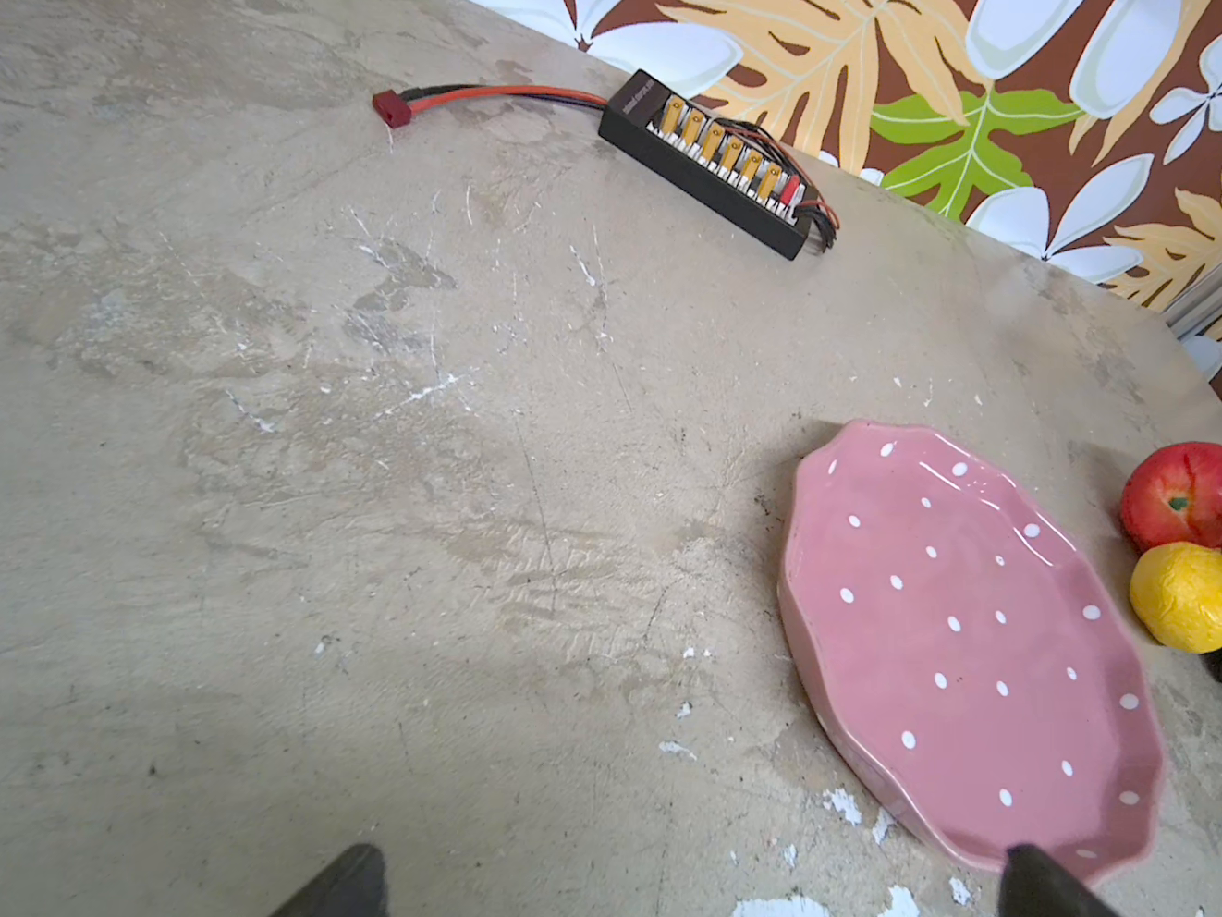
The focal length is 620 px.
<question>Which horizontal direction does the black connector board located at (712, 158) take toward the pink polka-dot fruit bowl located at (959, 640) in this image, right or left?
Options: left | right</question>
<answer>right</answer>
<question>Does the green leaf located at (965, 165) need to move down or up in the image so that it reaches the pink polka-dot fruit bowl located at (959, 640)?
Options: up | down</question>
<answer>down</answer>
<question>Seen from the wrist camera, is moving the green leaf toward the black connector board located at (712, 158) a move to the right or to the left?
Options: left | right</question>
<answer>left</answer>
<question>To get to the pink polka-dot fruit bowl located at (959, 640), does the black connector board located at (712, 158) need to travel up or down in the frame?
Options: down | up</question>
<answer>down</answer>
